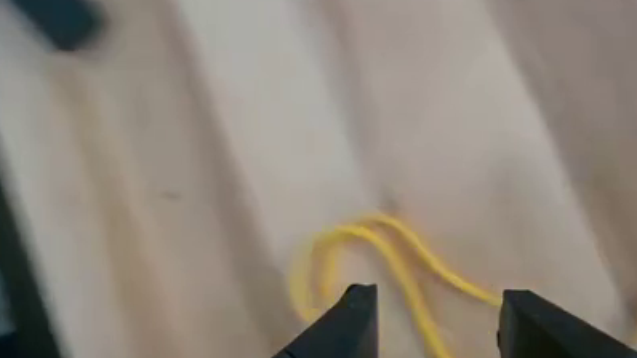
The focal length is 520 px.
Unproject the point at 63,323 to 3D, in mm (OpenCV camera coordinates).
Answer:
(-91, 53, 198)

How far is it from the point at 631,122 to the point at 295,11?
99 mm

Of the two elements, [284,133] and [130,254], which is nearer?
[284,133]

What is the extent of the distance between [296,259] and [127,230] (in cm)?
6.5

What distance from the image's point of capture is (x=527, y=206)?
0.128m

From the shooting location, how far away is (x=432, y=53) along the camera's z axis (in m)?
0.141

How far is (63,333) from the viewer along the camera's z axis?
7.79 inches

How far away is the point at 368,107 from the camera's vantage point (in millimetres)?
149

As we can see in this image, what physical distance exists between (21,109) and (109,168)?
47 mm

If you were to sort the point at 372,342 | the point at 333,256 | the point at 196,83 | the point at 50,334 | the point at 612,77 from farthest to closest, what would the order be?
the point at 50,334 → the point at 196,83 → the point at 333,256 → the point at 612,77 → the point at 372,342

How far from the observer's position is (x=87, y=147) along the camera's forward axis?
0.195 metres

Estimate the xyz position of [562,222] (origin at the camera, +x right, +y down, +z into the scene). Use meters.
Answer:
(0.062, 0.011, 0.124)

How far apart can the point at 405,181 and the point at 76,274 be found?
126 mm

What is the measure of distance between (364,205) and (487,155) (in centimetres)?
3.7

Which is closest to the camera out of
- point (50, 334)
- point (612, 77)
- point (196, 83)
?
point (612, 77)

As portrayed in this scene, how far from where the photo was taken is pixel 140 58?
186mm

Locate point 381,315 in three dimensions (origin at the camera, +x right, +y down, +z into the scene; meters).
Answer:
(0.018, 0.039, 0.144)

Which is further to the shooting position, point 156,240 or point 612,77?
point 156,240

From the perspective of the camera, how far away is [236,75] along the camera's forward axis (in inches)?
6.65

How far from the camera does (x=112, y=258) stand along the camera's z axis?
0.619ft

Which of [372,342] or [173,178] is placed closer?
[372,342]

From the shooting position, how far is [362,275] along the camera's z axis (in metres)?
0.147

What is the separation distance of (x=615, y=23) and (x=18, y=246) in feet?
0.698
